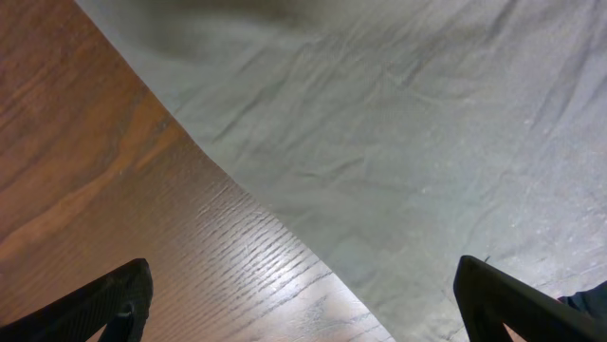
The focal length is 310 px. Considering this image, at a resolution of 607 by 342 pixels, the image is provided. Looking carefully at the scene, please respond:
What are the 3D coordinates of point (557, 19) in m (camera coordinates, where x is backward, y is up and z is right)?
(-0.196, 0.097, 0.165)

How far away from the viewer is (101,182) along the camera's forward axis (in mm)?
228

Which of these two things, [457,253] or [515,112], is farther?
[457,253]

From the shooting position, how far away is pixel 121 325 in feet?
0.277

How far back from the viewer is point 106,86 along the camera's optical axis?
0.694ft

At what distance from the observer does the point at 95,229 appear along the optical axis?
23.7 cm

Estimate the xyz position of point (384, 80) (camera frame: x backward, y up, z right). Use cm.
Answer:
(-20.3, 5.9, 5.6)

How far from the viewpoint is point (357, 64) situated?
0.652 feet

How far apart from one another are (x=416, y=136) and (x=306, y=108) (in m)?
0.082

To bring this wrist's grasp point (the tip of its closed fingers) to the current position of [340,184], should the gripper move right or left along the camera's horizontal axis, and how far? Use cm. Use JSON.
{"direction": "right", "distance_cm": 2.9}

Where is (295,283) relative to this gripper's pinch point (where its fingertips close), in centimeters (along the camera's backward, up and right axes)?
(-16.9, -6.3, -0.4)

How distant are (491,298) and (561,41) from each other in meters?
0.211

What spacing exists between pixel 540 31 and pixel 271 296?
10.93 inches

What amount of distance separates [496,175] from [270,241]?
0.601ft

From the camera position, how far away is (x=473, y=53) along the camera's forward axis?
7.95 inches

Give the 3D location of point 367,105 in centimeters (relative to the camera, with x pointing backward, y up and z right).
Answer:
(-20.8, 4.3, 4.5)

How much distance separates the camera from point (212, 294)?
0.853 feet

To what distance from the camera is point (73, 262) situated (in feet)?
0.796

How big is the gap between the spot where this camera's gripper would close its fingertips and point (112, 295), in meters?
0.051

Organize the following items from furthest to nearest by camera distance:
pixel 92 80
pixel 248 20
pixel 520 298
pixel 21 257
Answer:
1. pixel 21 257
2. pixel 92 80
3. pixel 248 20
4. pixel 520 298

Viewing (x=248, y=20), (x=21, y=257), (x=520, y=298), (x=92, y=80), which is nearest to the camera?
(x=520, y=298)

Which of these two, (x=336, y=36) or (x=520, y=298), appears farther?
(x=336, y=36)

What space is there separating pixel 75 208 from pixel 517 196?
34.2 cm

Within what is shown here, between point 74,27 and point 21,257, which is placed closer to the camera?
point 74,27

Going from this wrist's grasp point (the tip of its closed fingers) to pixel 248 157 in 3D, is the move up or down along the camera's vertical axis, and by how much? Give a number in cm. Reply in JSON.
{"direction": "up", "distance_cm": 4.3}

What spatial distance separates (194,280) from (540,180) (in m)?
0.287

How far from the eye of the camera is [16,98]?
8.22 inches
